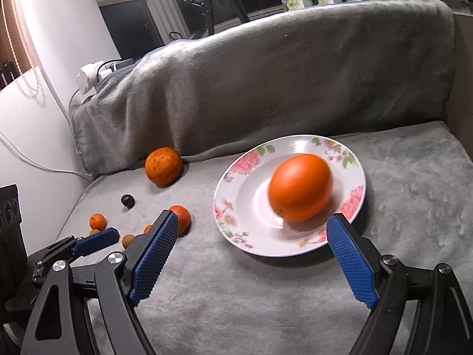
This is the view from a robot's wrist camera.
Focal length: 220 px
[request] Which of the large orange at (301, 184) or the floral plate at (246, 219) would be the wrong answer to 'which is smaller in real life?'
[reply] the floral plate
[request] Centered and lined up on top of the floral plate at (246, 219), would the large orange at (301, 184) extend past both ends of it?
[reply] no
